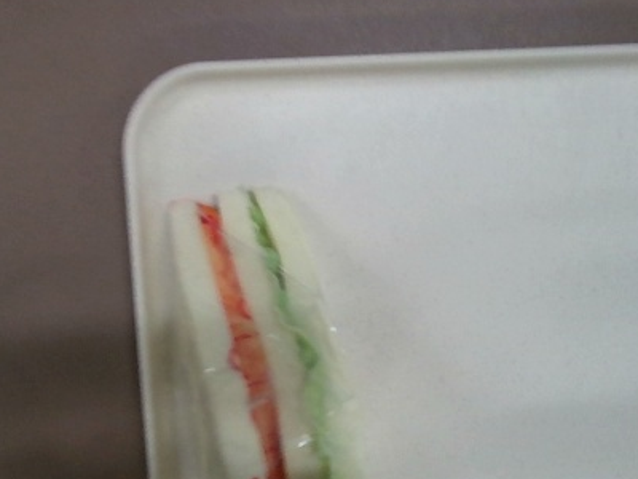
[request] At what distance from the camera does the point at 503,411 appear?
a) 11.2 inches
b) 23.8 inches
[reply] a
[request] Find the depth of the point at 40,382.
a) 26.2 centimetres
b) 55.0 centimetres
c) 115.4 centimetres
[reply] a
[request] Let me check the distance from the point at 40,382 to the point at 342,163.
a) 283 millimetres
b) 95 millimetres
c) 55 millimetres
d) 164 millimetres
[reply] d
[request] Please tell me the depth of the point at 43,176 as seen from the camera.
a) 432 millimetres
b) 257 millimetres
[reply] b
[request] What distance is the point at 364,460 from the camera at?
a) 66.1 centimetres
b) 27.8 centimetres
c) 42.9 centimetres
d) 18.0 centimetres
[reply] b
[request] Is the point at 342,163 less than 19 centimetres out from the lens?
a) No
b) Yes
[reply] a
